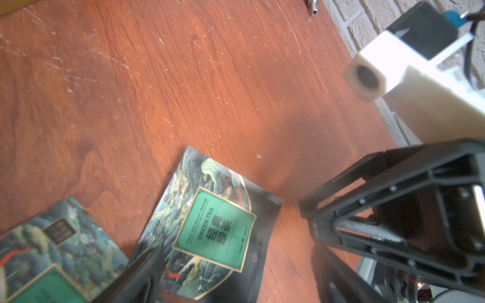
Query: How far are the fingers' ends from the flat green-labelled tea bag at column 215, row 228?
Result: 1.3 in
